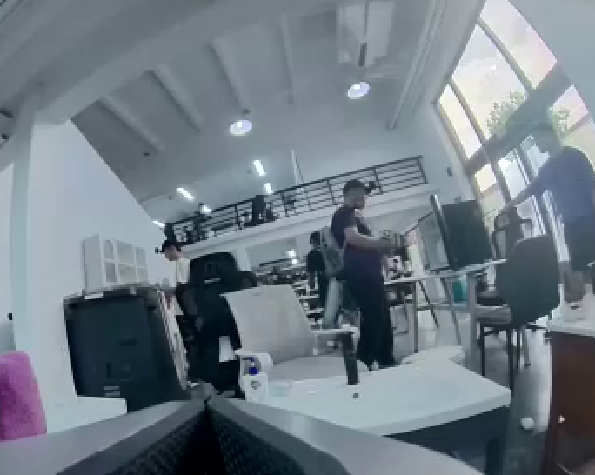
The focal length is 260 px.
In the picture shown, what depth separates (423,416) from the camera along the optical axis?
0.532m

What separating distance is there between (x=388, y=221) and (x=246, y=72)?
4.653 metres

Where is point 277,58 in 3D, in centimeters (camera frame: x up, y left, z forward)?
(396.8, 21.0, 546.7)

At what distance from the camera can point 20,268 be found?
89.7 centimetres

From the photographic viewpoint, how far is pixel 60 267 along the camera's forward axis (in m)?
1.133

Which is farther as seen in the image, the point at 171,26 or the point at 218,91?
the point at 218,91

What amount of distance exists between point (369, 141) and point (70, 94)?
6.705 metres

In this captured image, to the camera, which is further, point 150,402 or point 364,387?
point 150,402

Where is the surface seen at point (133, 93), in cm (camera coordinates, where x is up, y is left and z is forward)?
(343.0, 341.0, 482.9)

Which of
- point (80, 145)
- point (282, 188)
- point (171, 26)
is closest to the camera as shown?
point (171, 26)

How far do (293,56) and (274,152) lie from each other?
7.660ft

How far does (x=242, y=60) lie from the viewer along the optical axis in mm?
5211

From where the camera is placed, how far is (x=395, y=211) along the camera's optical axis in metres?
6.429

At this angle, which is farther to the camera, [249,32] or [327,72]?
[327,72]

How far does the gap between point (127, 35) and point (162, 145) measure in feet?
18.853

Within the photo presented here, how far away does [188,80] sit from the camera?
17.133ft

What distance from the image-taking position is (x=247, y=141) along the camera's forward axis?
22.368 ft

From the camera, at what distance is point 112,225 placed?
115.63 inches

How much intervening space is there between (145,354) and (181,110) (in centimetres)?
654.6

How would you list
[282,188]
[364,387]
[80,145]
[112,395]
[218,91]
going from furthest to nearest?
[282,188]
[218,91]
[80,145]
[112,395]
[364,387]

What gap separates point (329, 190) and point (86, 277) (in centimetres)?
589.9

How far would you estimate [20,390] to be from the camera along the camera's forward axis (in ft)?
0.322

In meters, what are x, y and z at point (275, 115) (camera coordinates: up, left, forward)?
(3.235, 0.443, 6.892)
